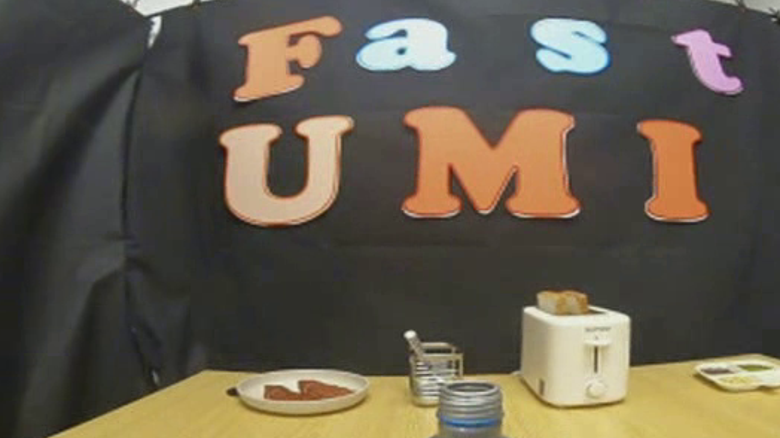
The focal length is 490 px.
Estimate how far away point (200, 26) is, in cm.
85.4
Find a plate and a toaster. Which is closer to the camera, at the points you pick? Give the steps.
Plate: pixel (249, 391), depth ≈ 65.5 cm
Toaster: pixel (573, 368), depth ≈ 58.6 cm
Comparison: 58.6 < 65.5
Closer to the camera: toaster
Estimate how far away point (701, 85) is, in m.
0.790
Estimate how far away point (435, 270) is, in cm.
83.4
